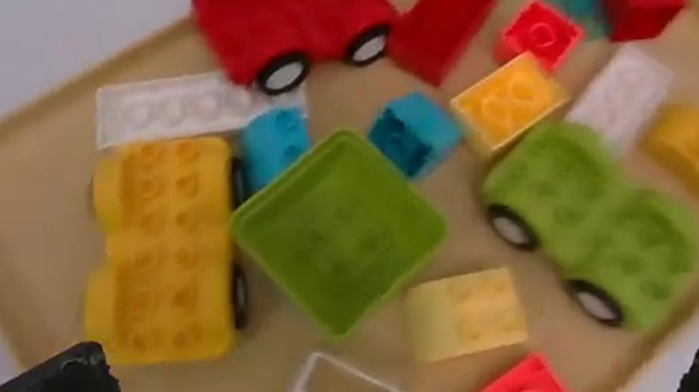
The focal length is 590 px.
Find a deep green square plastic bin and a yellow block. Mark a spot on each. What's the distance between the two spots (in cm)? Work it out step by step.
Deep green square plastic bin: at (338, 231), depth: about 24.7 cm
Yellow block: at (462, 314), depth: about 24.6 cm
Gap in the image plane: about 6.2 cm
Depth gap = 24.7 - 24.6 = 0.1 cm
Straight-line distance = sqrt(gap in the image plane^2 + depth gap^2) = sqrt(6.2^2 + 0.1^2) = 6.2 cm
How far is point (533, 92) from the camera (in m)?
0.284
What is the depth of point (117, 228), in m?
0.248
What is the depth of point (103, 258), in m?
0.264
